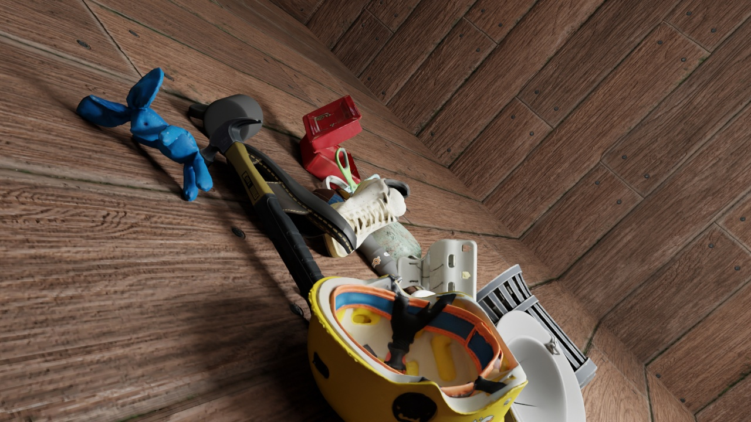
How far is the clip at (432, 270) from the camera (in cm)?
96.5
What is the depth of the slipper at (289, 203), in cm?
79.0
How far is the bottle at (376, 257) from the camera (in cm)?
95.4
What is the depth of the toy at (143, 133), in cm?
66.2
